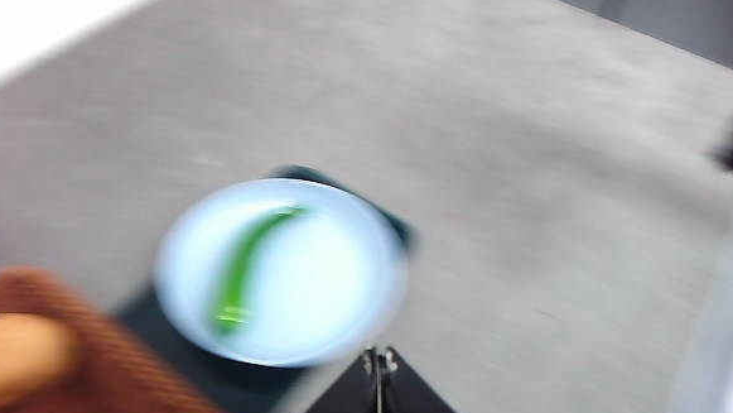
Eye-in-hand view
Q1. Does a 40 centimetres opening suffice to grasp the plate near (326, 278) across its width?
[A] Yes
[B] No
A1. A

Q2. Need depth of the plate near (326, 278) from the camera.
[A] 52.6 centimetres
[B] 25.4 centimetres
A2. A

